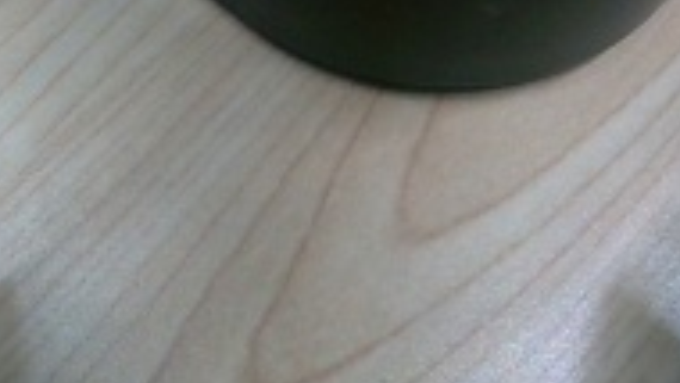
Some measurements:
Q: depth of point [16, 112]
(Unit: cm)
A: 10.5
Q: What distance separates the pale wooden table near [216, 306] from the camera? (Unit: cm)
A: 9.7
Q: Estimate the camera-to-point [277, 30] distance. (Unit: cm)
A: 11.0
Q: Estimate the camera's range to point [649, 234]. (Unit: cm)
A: 10.8
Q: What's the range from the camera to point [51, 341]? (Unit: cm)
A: 9.2
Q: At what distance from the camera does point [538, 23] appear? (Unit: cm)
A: 10.1
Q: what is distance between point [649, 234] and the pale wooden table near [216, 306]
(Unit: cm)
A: 5.8
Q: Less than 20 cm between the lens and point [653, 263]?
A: Yes
